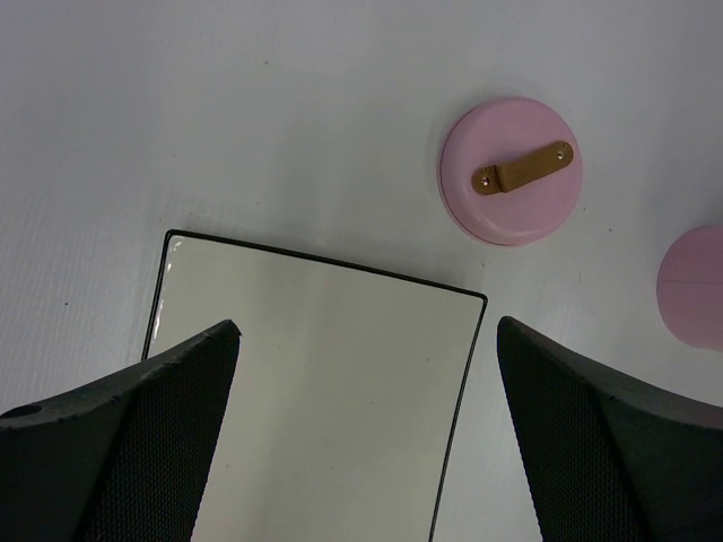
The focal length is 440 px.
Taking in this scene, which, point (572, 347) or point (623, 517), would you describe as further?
point (572, 347)

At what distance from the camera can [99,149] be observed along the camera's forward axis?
27.8 cm

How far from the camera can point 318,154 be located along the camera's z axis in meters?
0.31

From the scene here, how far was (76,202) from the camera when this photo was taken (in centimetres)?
27.6

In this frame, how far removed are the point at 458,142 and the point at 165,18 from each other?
0.685 feet

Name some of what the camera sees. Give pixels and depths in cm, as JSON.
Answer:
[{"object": "plate", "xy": [316, 395], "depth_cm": 30.3}, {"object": "lid", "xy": [512, 169], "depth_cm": 30.1}]

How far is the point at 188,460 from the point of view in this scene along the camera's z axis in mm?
107

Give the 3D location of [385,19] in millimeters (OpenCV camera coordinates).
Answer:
(13, -180, 313)

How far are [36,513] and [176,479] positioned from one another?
1.62 inches

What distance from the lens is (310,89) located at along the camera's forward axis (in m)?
0.30

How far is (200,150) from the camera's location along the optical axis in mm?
290

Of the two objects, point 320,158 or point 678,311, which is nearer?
point 320,158

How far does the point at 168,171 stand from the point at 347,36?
0.502ft

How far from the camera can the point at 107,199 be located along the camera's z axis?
0.28 metres

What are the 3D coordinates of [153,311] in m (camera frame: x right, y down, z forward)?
(-0.134, 0.024, 0.274)

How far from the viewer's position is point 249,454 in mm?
294

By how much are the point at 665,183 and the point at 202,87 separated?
1.208 ft

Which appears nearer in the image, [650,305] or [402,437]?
[402,437]
